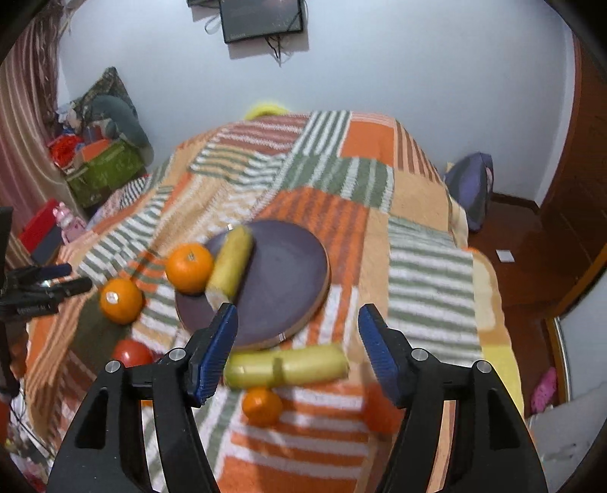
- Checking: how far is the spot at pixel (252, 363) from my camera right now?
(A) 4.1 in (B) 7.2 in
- (B) 7.2 in
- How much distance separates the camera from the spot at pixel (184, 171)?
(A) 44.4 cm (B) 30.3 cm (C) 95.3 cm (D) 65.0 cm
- (A) 44.4 cm
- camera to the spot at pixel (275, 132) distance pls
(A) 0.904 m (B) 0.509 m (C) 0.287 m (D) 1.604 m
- (B) 0.509 m
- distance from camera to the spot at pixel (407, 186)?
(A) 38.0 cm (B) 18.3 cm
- (A) 38.0 cm
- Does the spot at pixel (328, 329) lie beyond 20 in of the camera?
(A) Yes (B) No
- (B) No
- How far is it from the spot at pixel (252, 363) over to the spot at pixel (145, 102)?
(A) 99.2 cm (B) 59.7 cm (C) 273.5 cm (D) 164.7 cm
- (D) 164.7 cm
